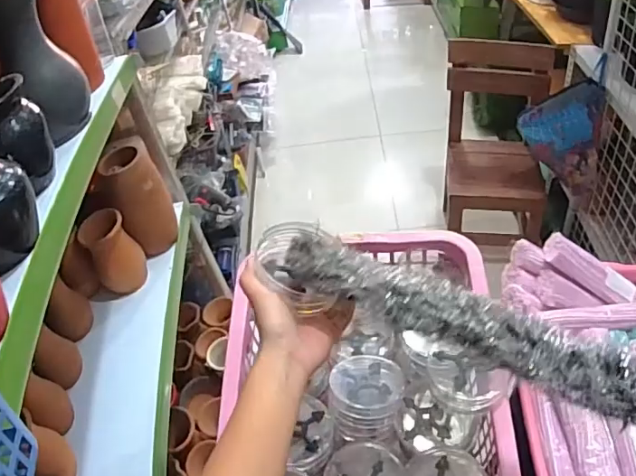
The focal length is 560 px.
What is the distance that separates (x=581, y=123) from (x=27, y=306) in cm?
138.0

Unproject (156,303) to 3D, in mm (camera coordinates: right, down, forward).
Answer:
(-323, 121, 1068)

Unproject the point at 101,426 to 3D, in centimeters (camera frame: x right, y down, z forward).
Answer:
(-39.3, 31.7, 88.9)

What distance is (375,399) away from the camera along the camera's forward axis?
625 mm

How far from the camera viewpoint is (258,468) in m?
0.38

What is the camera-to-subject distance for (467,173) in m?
1.71

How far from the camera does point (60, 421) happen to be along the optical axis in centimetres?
86.8

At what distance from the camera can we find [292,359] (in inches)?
18.36

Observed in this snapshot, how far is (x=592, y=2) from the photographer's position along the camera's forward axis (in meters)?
1.48

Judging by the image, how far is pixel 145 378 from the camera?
0.95 m

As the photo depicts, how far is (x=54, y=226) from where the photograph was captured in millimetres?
651

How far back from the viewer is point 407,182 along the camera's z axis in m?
2.22

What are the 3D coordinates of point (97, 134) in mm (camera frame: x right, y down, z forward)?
(-346, -173, 816)
